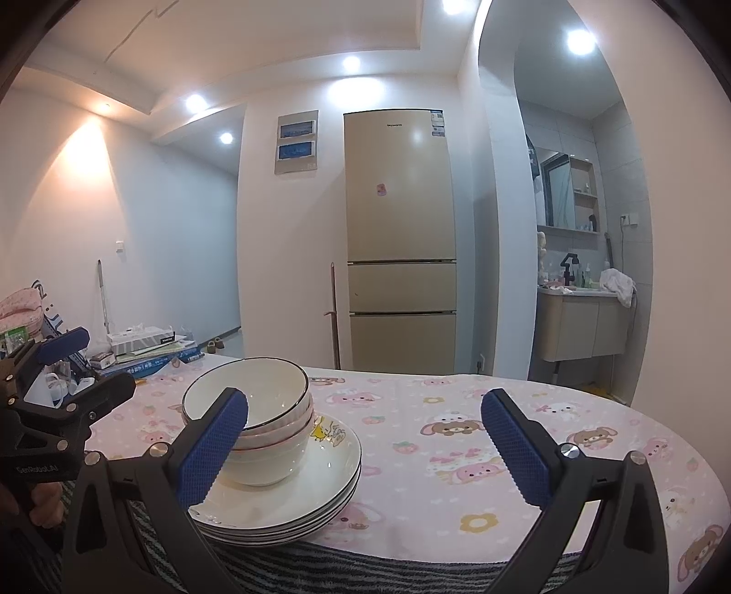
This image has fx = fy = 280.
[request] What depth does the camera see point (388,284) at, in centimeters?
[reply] About 133.5 cm from the camera.
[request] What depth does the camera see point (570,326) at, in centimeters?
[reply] About 130.9 cm from the camera.
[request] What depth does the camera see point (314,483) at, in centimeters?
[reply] About 23.5 cm from the camera.
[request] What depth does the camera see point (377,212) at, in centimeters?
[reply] About 129.0 cm from the camera.
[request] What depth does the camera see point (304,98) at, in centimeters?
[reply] About 168.7 cm from the camera.
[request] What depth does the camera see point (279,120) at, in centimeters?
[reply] About 172.9 cm from the camera.
